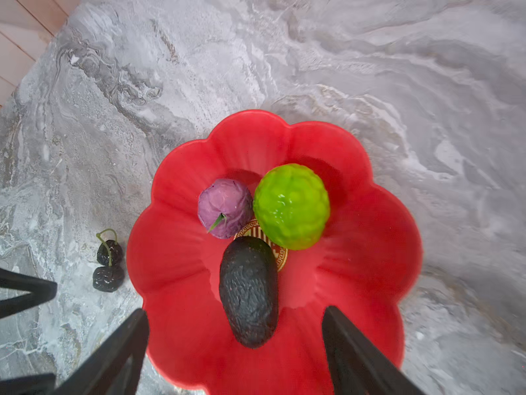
To push the red fruit bowl at pixel (356, 272) off the farther of the photo's left and right edges, which side of it do I poke, left or right?
=> Right
If you scatter-plot the objects' pixel coordinates on matplotlib's default y-up axes without inverting them, which of the purple fruit at pixel (225, 202) or the dark avocado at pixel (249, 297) is plotted higher?
=> The dark avocado
Treated as a south-up map, would the dark avocado lie to the north of the purple fruit at pixel (225, 202)?
=> Yes
